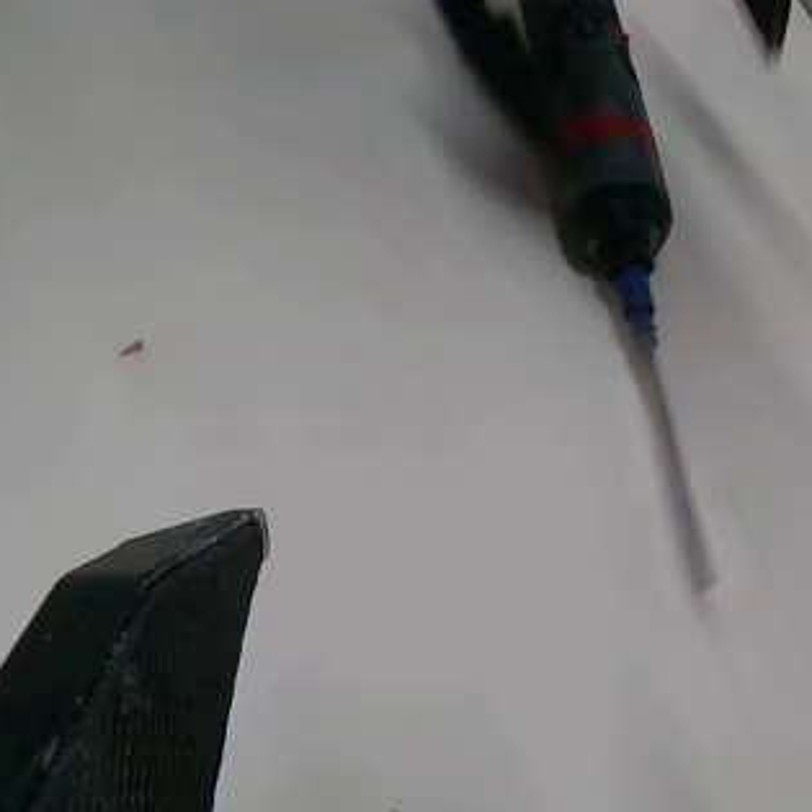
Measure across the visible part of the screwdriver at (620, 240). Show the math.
True size ≈ 3.0 cm
Edge pixels: (570, 253), (668, 229)
Size in pixels = √((668 - 570)² + (253 - 229)²) = 101 px
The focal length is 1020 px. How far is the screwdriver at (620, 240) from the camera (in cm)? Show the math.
Depth = focal length · true size / size in pixels = 1020 · 3.0 / 101 = 30.3 cm
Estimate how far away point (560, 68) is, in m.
0.308
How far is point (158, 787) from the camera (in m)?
0.074
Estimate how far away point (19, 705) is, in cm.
6.3
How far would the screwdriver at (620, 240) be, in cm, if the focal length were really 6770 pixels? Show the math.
Depth = focal length · true size / size in pixels = 6770 · 3.0 / 101 = 201.1 cm
